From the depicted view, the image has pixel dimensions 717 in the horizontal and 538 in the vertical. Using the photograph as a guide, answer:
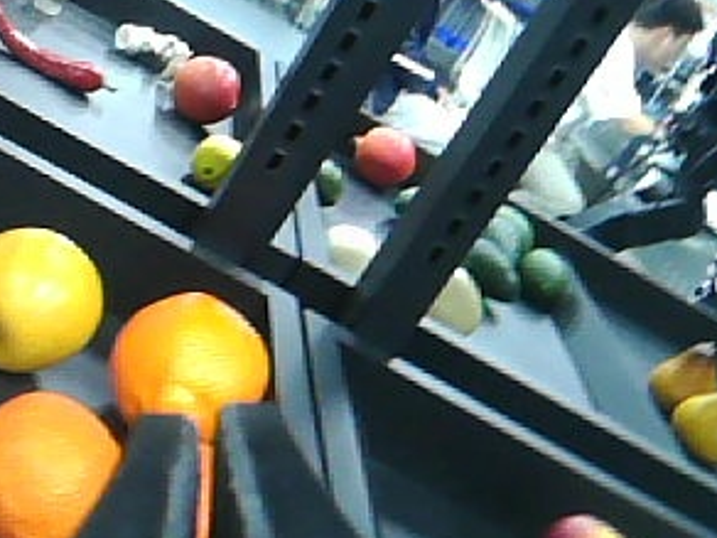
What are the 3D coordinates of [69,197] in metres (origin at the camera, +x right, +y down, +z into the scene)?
(-0.199, -0.048, 0.821)

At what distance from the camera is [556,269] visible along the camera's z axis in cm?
158.2

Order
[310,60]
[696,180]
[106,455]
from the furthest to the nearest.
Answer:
1. [696,180]
2. [310,60]
3. [106,455]

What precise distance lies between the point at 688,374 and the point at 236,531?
55.63 inches

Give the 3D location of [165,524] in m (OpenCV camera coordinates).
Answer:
(-0.015, 0.020, 0.094)

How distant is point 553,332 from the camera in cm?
152.5

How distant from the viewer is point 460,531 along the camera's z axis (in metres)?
0.89

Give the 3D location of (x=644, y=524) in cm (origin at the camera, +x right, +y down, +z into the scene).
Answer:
(20.6, 18.6, 94.7)

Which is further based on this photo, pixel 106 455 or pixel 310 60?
pixel 310 60

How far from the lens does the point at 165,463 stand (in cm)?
10.4

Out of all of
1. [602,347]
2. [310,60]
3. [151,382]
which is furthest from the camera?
[602,347]

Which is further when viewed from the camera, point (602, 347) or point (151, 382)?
point (602, 347)

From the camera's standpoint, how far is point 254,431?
117 millimetres

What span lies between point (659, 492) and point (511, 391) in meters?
0.16

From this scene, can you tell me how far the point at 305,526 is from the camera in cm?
9.6

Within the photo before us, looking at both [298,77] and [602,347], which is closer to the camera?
[298,77]

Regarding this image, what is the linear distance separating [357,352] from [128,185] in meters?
0.22

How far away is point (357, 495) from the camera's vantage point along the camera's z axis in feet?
2.23

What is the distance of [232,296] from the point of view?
0.86m

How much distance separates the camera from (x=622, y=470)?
1.05m

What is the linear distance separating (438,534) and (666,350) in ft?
3.20

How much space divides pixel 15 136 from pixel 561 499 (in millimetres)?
491

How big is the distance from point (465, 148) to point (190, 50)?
82.0 cm
